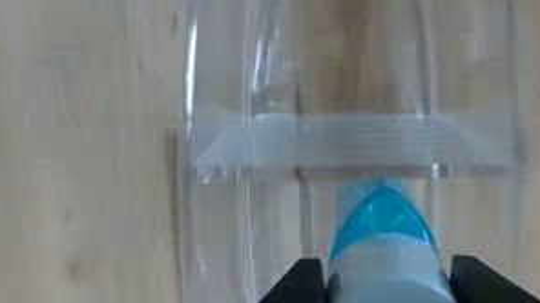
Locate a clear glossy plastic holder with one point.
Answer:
(353, 159)

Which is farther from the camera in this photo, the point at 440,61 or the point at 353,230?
the point at 440,61

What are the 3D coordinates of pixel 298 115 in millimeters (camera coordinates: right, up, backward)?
(10, 11, -195)

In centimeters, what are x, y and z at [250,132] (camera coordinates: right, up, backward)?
(-0.6, 0.6, -19.7)

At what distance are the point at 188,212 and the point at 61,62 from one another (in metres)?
0.062

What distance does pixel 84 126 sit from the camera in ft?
0.661

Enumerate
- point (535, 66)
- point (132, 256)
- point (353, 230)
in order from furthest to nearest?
point (132, 256), point (535, 66), point (353, 230)

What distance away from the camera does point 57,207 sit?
20.7cm

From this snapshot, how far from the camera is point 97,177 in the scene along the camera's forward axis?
204 mm

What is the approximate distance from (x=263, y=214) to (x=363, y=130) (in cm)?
4.4

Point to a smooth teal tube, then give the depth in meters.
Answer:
(384, 283), 0.086 meters

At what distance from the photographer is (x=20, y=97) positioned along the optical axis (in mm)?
202

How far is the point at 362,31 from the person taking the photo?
0.188 metres

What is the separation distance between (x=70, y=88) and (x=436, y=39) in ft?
0.387

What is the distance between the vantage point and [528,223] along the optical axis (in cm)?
19.5

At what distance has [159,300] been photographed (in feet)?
0.691

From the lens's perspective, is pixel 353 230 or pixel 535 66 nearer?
pixel 353 230

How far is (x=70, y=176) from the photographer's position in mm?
205
